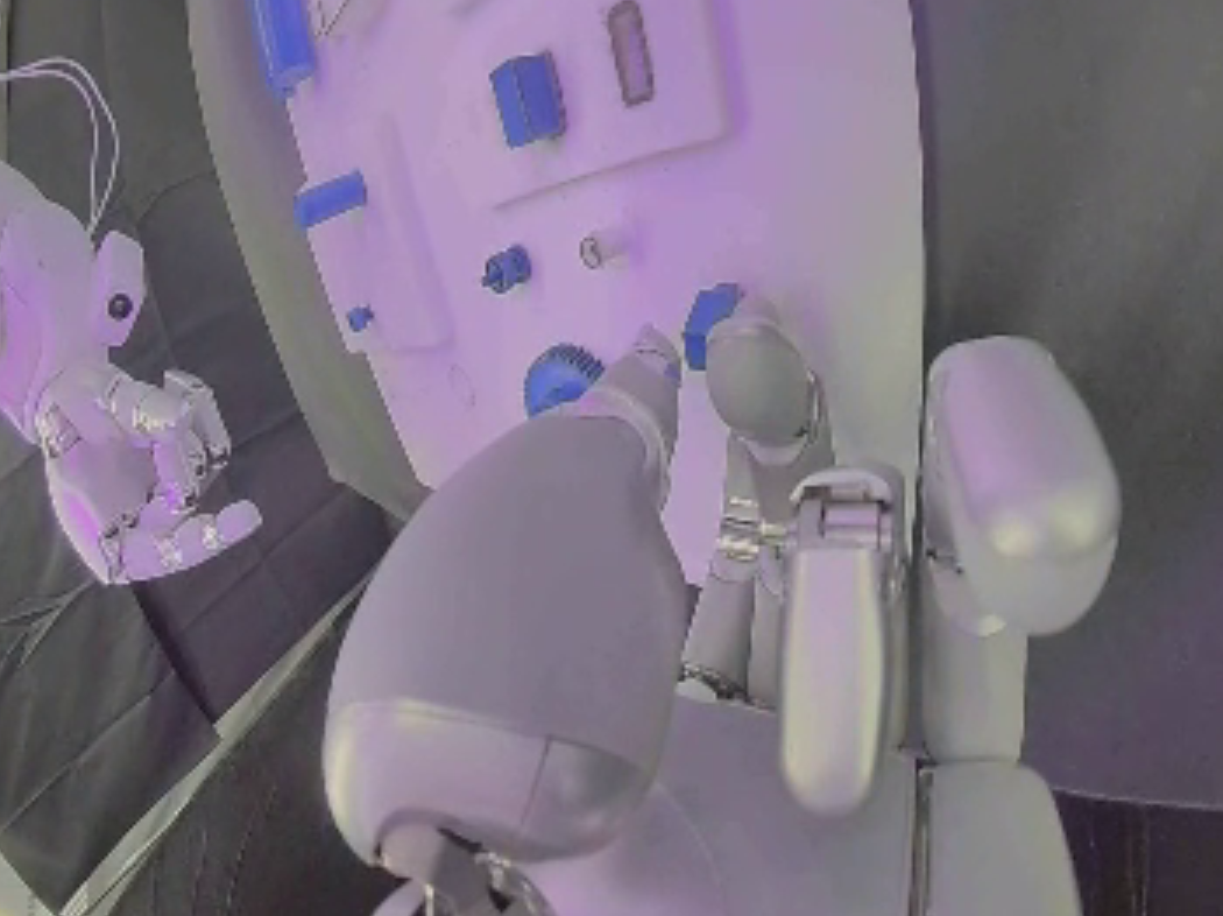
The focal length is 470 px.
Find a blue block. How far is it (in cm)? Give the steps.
Pixel: (525, 89)
Edge pixels: (517, 57), (539, 137)
Apparent size = sqrt((539 - 517)^2 + (137 - 57)^2) = 83 px
True size ≈ 2.2 cm
Distance from the camera = focal length * true size / apparent size = 470 * 2.2 / 83 = 12.5 cm
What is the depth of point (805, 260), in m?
0.13
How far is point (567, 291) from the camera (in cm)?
19.3
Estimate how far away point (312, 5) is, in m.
0.18
